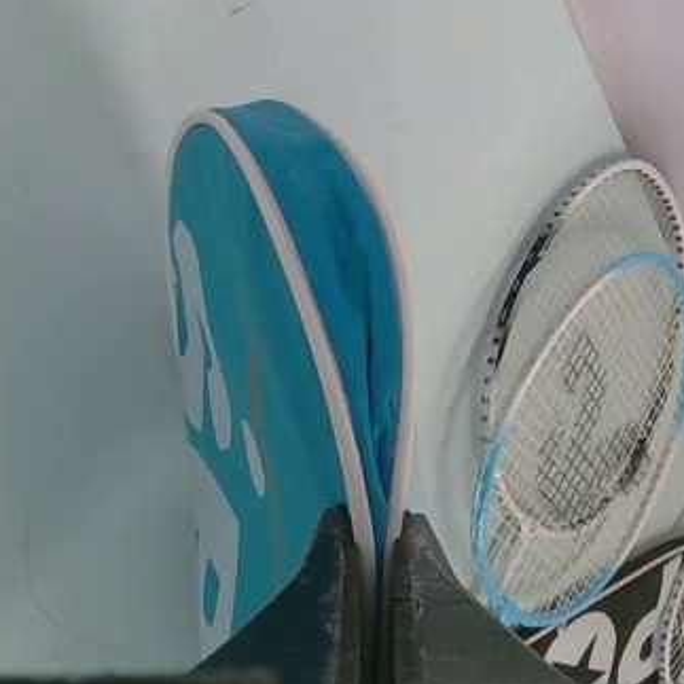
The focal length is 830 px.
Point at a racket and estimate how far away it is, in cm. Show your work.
Pixel: (594, 411)
Endpoints: (520, 623), (648, 252)
Span in the image = sqrt((648 - 520)^2 + (623 - 252)^2) = 392 px
Physical span ≈ 24.2 cm
Depth = focal length * physical span / span in the image = 830 * 24.2 / 392 = 51.2 cm
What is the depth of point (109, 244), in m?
0.299
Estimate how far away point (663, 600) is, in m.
0.642
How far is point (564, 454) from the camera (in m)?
0.505
